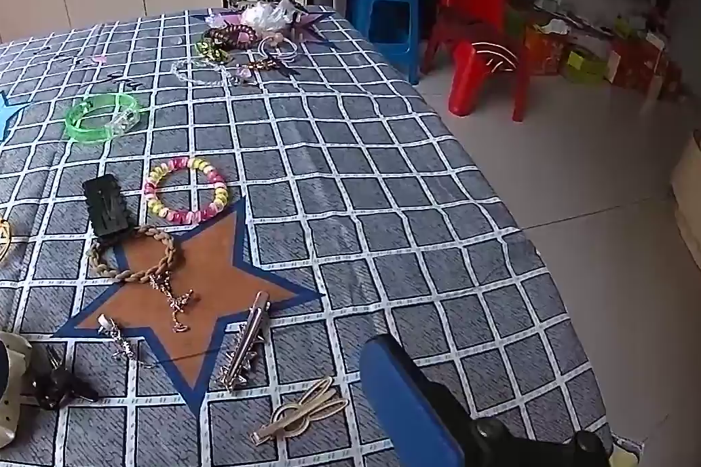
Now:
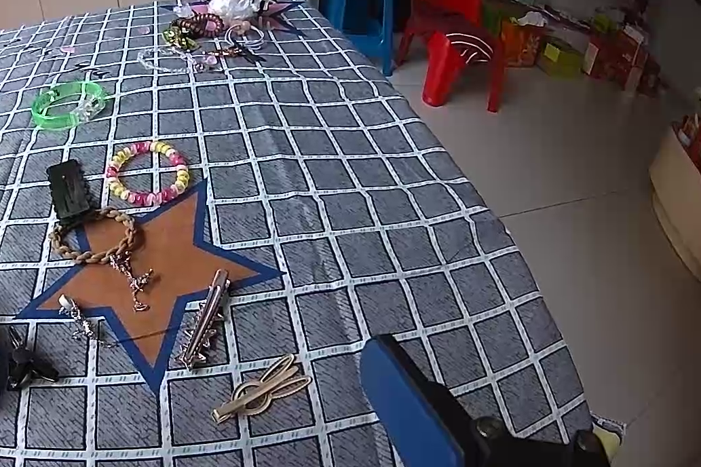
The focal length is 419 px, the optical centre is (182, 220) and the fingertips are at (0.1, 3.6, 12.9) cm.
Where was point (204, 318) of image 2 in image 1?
[245, 341]
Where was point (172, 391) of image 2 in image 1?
[212, 413]
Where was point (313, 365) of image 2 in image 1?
[350, 388]
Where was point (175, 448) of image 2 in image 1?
out of view
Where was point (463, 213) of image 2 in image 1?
[496, 234]
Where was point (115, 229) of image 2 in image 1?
[154, 247]
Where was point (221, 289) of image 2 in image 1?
[262, 311]
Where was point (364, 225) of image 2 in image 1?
[400, 246]
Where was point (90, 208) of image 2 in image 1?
[128, 225]
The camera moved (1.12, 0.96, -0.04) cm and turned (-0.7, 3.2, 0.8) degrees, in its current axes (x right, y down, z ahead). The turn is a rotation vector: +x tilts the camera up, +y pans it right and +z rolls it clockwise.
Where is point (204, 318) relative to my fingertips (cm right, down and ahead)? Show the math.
In image 1: (245, 341)
Lens distortion: too large to triangulate
Estimated depth ≈ 22.9 cm
Right of the camera ≈ 1.3 cm
Down from the camera ≈ 5.5 cm
Offset = (right, down, depth) - fingertips = (1.3, 5.5, 22.9) - (0.1, 3.6, 12.9) = (1.2, 1.9, 10.0) cm
Between the fingers? no
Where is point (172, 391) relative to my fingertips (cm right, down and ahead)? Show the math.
In image 1: (212, 413)
Lens distortion: too large to triangulate
Estimated depth ≈ 20.7 cm
Right of the camera ≈ -0.5 cm
Down from the camera ≈ 9.0 cm
Offset = (right, down, depth) - fingertips = (-0.5, 9.0, 20.7) - (0.1, 3.6, 12.9) = (-0.6, 5.4, 7.8) cm
Between the fingers? no
